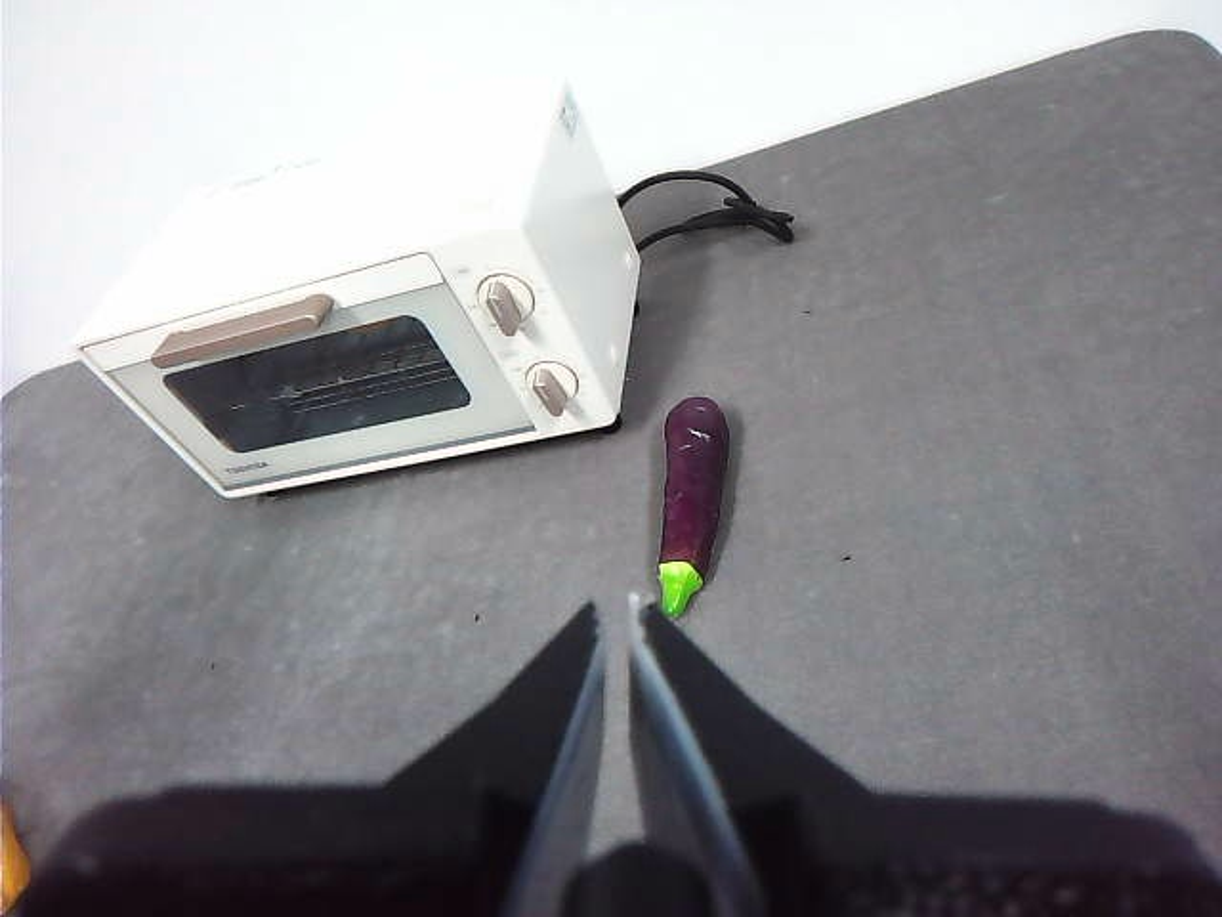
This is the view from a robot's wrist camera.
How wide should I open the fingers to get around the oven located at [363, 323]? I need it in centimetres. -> 25.1 cm.
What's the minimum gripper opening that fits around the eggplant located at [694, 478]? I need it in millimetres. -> 37 mm.
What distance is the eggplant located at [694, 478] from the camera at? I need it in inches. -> 21.7 in.
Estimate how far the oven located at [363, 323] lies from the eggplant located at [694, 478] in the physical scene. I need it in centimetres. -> 24.4 cm.
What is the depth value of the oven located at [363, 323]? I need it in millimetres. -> 578 mm.
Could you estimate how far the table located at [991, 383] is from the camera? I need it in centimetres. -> 56.8 cm.
